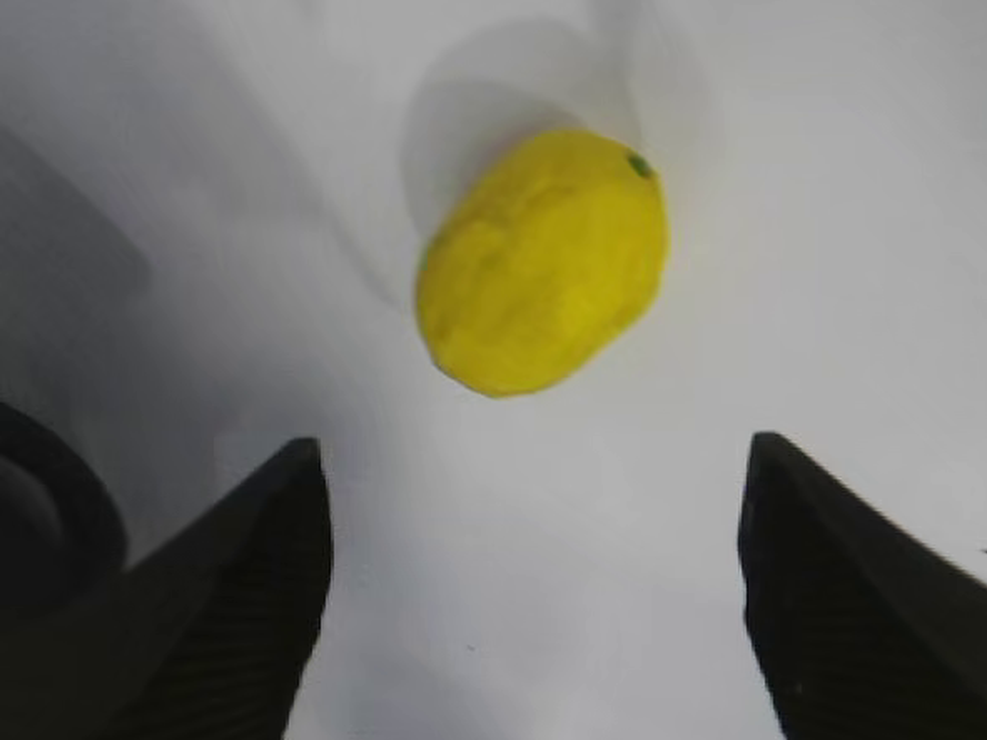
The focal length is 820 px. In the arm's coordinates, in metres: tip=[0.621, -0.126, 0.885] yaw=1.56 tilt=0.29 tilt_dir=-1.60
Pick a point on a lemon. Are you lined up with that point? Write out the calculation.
Lemon: at (545, 263)
Where the gripper would land: (601, 339)
Error right in the image ~ -0.012 m
Error up in the image ~ 0.016 m
Image right, in the arm's axes = (cos(yaw), sin(yaw)) = (cos(1.56), sin(1.56)) = (0.011, 1.000)
Image up, in the arm's axes = (-sin(yaw), cos(yaw)) = (-1.000, 0.011)
Move = error right * image right + error up * image up = -0.012 * (0.011, 1.000) + 0.016 * (-1.000, 0.011) = (-0.016, -0.012) m
Target = tip + move = (0.621, -0.126) + (-0.016, -0.012) = (0.605, -0.138) m
Distance to move = sqrt((-0.016)**2 + (-0.012)**2) = 0.02000 m
Lined up (within 0.02 m)? 0.02000 >= 0.02, so no
